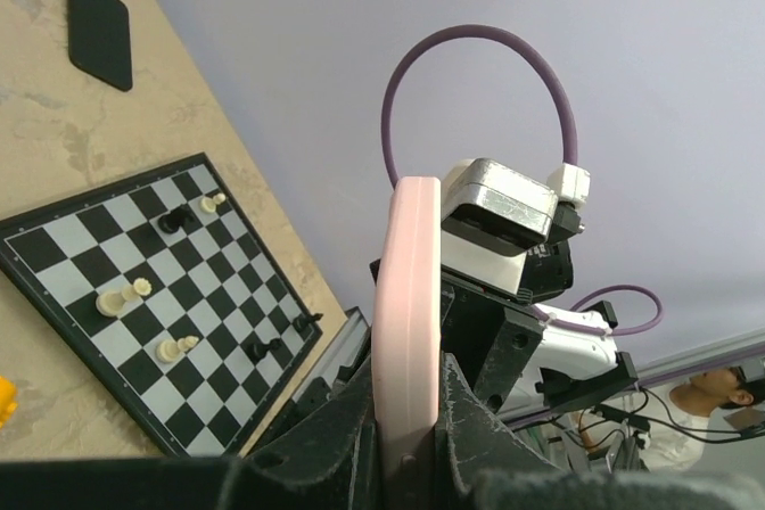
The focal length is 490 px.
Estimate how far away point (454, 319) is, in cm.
24.1
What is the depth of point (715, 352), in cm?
78.8
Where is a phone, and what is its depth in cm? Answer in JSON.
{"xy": [96, 56], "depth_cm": 59.1}
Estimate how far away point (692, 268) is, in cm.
77.5
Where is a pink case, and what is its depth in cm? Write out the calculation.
Location: (406, 284)
Opposite edges: (372, 360), (438, 360)
Size in pixels = 438 - 372 = 66 px
Actual size: about 1.1 cm
Depth = focal length * actual size / size in pixels = 490 * 1.1 / 66 = 8.2 cm
